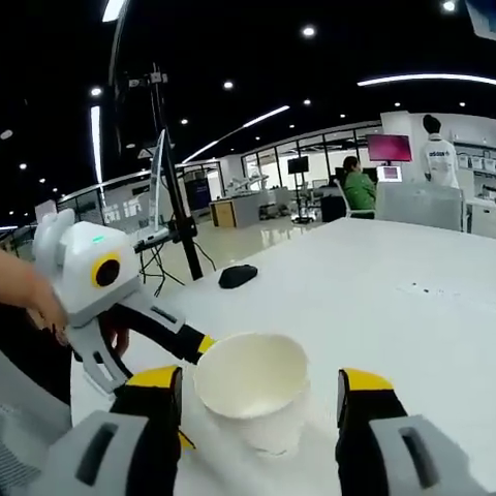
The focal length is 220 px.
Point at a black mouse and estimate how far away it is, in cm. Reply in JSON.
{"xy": [238, 274], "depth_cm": 51.7}
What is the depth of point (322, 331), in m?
0.31
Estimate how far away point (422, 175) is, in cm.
307.0
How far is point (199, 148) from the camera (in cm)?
496.5
